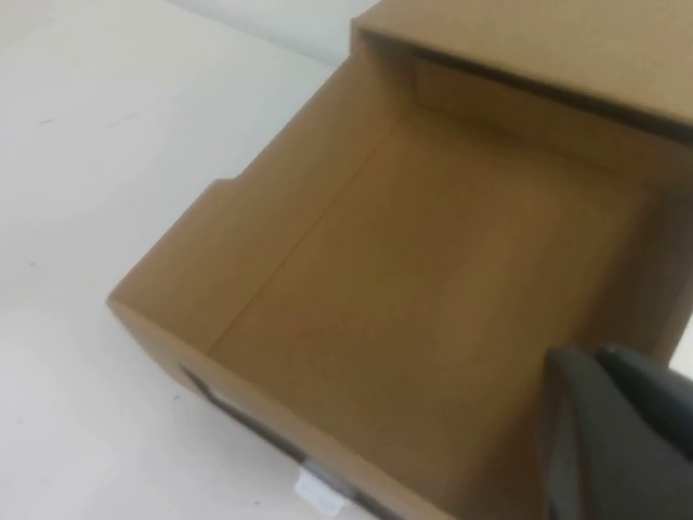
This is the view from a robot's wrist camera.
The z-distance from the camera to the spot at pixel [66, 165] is 29.3 inches.
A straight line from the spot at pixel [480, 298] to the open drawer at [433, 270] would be 1.6 inches long.
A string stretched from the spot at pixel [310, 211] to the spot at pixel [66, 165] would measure 14.6 inches.
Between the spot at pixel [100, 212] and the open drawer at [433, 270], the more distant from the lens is the spot at pixel [100, 212].
